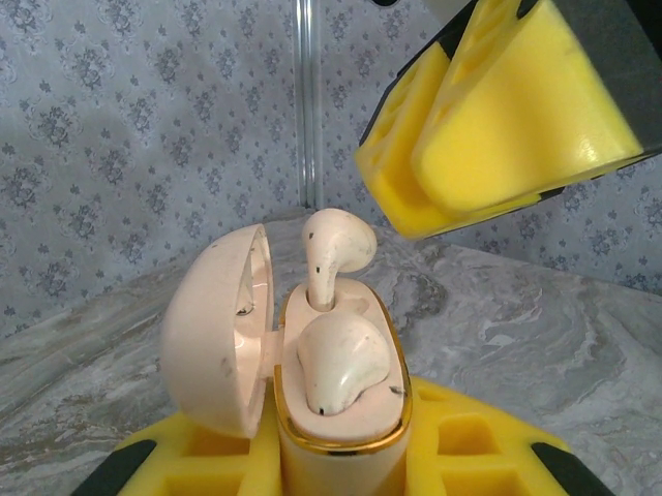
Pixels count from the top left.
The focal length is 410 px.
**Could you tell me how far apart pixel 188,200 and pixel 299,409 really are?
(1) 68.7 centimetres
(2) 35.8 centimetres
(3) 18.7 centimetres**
(1) 68.7 centimetres

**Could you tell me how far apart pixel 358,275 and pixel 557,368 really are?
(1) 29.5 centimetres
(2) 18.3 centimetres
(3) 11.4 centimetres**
(1) 29.5 centimetres

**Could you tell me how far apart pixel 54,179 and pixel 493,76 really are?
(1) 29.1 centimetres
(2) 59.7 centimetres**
(2) 59.7 centimetres

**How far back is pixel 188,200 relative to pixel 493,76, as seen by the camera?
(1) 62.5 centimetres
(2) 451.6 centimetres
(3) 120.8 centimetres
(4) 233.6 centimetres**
(1) 62.5 centimetres

